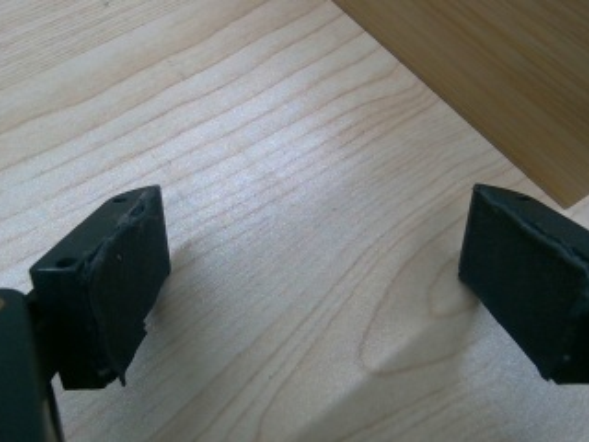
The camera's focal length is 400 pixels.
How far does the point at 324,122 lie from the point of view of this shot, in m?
0.121 meters
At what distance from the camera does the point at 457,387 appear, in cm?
9.1 centimeters
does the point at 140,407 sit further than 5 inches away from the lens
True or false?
false
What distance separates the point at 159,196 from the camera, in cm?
8.8 centimeters
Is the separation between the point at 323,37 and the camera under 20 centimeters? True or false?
true
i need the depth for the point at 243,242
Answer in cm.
10.4 centimeters
